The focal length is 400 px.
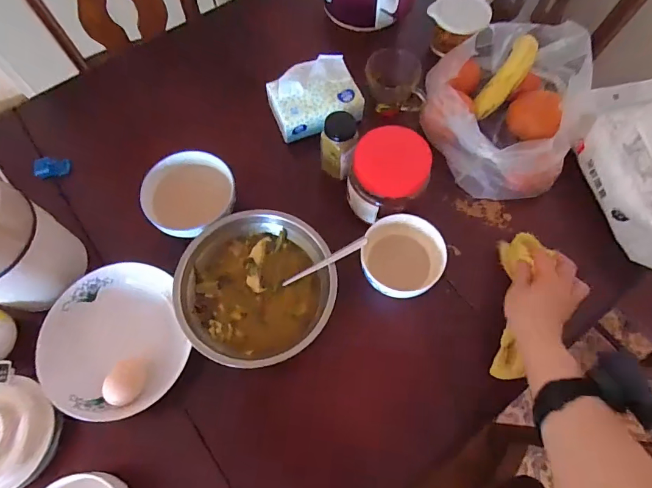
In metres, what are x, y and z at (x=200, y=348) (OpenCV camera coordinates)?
(-0.145, 0.121, 0.470)

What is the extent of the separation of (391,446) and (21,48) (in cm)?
187.4

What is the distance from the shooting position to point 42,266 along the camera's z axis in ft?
1.704

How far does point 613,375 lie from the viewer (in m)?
0.391

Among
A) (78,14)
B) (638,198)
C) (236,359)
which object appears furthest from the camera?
(78,14)

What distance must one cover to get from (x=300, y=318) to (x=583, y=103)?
1.661 feet

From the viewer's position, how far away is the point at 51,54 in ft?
5.117

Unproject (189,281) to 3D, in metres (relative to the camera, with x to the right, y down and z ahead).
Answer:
(-0.174, 0.048, 0.515)

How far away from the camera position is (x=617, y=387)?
1.262 feet

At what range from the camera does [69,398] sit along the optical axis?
0.478 meters

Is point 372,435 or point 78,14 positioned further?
point 78,14

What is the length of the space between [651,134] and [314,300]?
0.508 m

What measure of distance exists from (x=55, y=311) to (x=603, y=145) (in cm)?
76.5

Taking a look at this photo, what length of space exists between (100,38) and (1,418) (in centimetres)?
105.8

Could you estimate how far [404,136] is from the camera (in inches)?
19.86

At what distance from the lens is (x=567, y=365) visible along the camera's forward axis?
409 mm

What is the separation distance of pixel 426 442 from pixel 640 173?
0.458 m

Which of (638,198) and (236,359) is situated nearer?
(236,359)

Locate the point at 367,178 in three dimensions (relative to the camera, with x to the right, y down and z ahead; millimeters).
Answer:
(53, -85, 526)

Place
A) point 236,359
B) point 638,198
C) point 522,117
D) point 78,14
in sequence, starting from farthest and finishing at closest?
1. point 78,14
2. point 522,117
3. point 638,198
4. point 236,359

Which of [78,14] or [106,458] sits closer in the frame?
[106,458]

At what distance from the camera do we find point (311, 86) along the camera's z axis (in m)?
0.618

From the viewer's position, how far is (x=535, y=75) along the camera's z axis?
2.143ft
